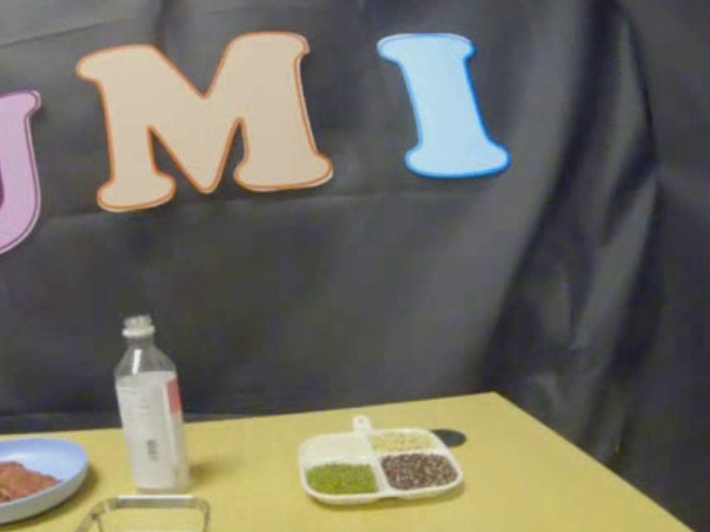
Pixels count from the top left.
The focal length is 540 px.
Find the white divided tray and give the pixel. (Use NOT_FOUND if it's out of view.)
(x=380, y=463)
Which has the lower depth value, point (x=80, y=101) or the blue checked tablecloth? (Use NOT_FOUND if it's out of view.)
NOT_FOUND
Please determine how far apart point (x=189, y=32) and point (x=398, y=398) are. Roughly is fine.
Just about 78cm.
Could you tell me how far apart the round blue plate at pixel (x=2, y=479) and point (x=566, y=116) really are? Roughly is fine. (Use NOT_FOUND if it's out of view.)
roughly 107cm
